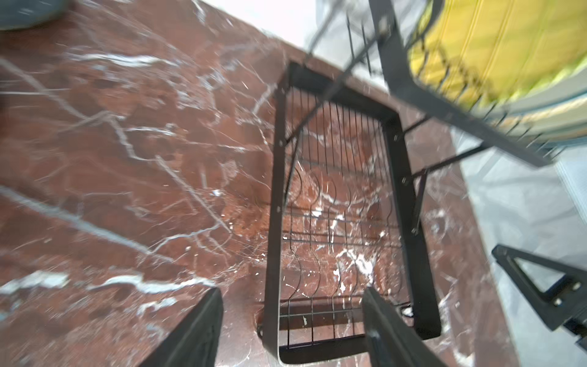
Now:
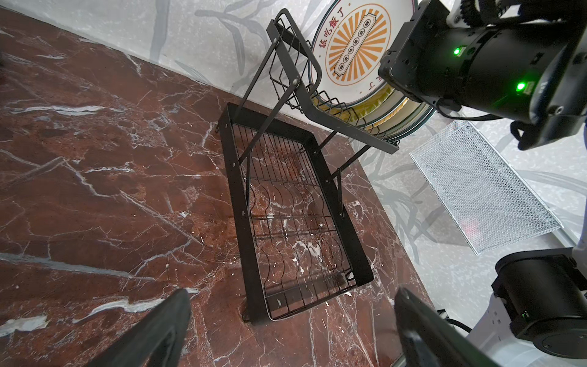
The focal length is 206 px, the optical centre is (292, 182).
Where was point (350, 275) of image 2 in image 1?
[407, 310]
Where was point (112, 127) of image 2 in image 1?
[161, 82]
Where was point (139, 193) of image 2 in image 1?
[175, 160]
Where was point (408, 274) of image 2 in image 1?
[494, 326]
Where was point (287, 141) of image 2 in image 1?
[360, 117]
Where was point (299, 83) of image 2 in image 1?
[391, 33]
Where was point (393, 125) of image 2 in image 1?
[569, 124]
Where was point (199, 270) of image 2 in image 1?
[221, 260]
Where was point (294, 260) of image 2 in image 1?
[336, 272]
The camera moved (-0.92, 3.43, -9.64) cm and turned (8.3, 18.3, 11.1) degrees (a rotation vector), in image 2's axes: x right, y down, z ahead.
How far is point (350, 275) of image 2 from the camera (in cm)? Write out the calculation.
Same point in image 1: (407, 310)
Lens distortion: small, but non-square pixels can throw off triangulation
Depth by eye ~ 51.0 cm
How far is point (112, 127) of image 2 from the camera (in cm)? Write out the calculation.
Same point in image 1: (161, 82)
Lens distortion: small
Corrected for the turn = (161, 82) rotated by (-8.3, -18.3, -11.1) degrees = (32, 131)
Parallax in x = 32 - 112 = -80 px
Pixels from centre = 32 - 292 = -260 px
Depth = (focal length * move right - pixels from centre * move ahead) / parallax = (206 * (-0.92) - (-260) * (-9.64)) / (-80) = (-189.52 - 2506.4) / (-80) = -2695.92 / (-80) = 33.7 cm
